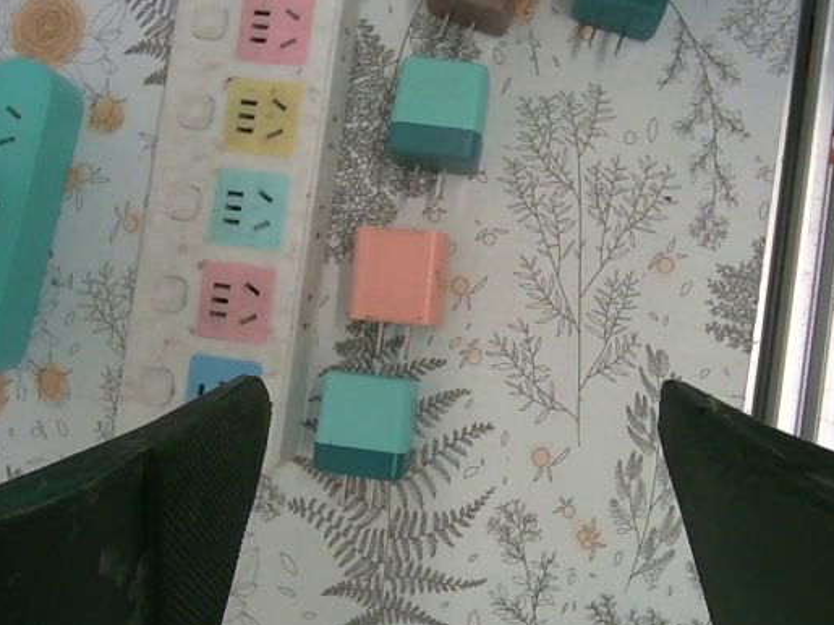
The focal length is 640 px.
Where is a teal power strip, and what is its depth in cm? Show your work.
Location: (13, 115)
Endpoints: (13, 60), (13, 365)
Apparent size = 365 - 60 = 305 px
True size ≈ 14.5 cm
Distance from the camera = focal length × true size / apparent size = 640 × 14.5 / 305 = 30.4 cm
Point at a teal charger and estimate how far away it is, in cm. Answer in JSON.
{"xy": [629, 10], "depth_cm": 28.3}
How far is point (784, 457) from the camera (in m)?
0.094
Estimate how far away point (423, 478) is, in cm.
30.1
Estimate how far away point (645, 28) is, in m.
0.292
